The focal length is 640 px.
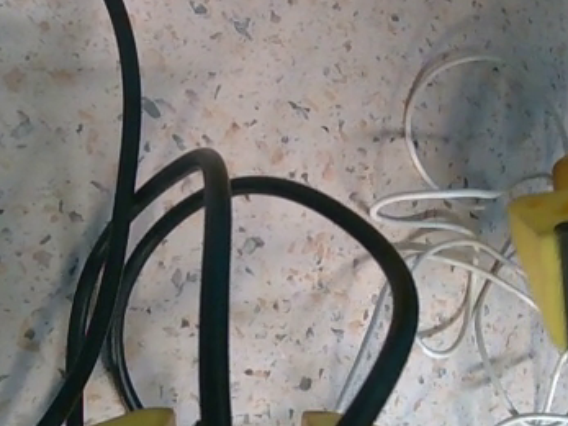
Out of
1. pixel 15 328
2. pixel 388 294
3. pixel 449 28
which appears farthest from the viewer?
pixel 449 28

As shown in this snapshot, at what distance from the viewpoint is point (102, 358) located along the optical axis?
12.2 centimetres

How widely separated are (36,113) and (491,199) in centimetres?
14.0

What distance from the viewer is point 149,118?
0.130 meters

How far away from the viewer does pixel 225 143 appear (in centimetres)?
14.2

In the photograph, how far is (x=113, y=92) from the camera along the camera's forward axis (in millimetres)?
126

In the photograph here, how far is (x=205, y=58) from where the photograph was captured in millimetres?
139

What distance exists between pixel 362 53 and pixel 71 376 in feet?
0.360

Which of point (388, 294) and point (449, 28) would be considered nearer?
point (388, 294)

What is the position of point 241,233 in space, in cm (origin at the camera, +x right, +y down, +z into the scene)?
(-1.0, 0.5, 14.4)

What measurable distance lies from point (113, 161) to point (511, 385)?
5.75 inches

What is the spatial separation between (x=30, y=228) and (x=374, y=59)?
101mm

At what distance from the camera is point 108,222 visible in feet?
0.405

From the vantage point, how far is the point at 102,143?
12.4 cm

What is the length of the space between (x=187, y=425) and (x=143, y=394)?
1.3 centimetres

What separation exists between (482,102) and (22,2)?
0.139 meters

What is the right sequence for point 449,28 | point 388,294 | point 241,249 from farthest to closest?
1. point 449,28
2. point 388,294
3. point 241,249

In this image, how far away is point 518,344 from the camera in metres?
0.207

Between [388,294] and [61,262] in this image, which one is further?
[388,294]

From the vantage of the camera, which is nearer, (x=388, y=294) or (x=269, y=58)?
(x=269, y=58)

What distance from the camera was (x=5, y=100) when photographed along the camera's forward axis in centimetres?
11.2

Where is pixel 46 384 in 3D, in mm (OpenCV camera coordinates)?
(-44, 32, 115)

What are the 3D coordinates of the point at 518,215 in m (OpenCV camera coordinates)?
(0.060, 0.001, 0.169)
